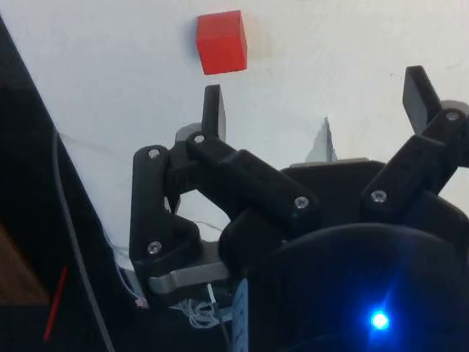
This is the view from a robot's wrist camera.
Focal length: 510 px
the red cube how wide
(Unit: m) roughly 0.054 metres
